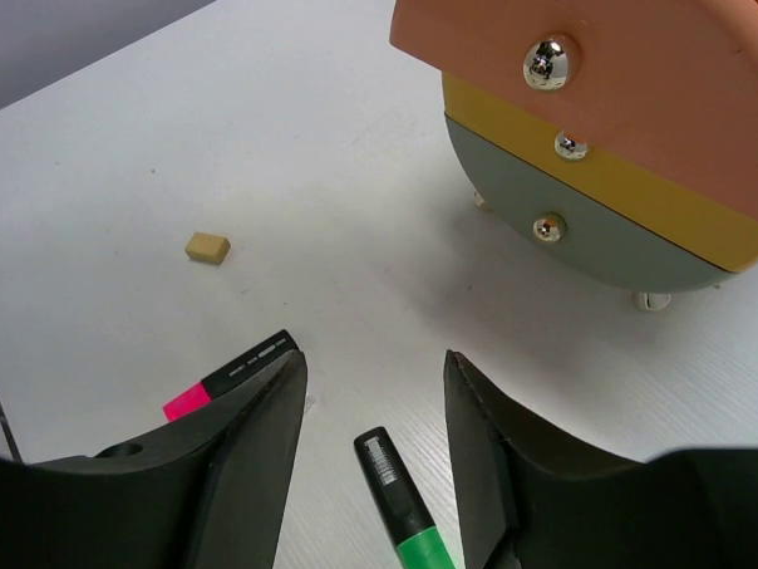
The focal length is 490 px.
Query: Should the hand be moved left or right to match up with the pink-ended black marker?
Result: left
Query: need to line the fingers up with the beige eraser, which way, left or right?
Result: left
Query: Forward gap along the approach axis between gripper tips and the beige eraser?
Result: 23.1 centimeters
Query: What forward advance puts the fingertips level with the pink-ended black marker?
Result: 12.1 centimeters
